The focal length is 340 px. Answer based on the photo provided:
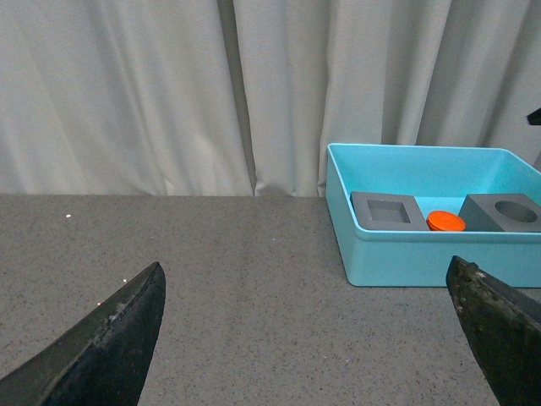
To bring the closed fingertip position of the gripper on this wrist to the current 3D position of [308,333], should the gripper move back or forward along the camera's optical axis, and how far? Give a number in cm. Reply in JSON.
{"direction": "forward", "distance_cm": 28.4}

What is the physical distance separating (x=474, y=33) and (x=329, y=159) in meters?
0.283

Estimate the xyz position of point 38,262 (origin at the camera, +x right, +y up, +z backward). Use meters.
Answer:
(-0.323, -0.076, -0.467)

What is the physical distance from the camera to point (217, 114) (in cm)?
53.2

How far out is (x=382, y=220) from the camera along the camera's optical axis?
0.449 m

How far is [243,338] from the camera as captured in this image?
37.8cm

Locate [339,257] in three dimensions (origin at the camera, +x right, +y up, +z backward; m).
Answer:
(0.102, -0.073, -0.496)

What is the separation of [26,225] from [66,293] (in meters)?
0.192

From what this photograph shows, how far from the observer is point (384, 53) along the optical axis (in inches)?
19.10

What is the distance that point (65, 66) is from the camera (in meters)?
0.482

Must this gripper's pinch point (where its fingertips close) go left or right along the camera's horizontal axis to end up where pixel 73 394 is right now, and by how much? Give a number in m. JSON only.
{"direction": "left", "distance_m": 0.045}

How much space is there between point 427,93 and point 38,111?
0.613 metres

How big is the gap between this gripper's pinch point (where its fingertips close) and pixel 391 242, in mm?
318

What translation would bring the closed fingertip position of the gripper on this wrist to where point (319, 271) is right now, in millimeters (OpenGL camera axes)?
(58, -70, -367)

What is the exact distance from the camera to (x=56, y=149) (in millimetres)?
563

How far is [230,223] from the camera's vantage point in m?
0.558

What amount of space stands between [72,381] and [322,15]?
0.528 m

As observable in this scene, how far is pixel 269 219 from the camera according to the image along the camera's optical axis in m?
0.570

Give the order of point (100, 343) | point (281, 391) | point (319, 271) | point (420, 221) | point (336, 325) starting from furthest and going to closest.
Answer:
point (319, 271), point (420, 221), point (336, 325), point (281, 391), point (100, 343)

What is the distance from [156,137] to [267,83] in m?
0.205

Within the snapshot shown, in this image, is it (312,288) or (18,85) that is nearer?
(312,288)

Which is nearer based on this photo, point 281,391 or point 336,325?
point 281,391

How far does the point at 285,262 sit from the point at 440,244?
203mm

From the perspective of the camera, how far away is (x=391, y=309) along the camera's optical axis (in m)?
0.419

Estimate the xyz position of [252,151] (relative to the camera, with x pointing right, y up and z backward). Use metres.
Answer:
(-0.030, 0.096, -0.580)

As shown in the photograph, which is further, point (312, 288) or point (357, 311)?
point (312, 288)

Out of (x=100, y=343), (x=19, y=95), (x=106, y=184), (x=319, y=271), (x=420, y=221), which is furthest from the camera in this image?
(x=106, y=184)
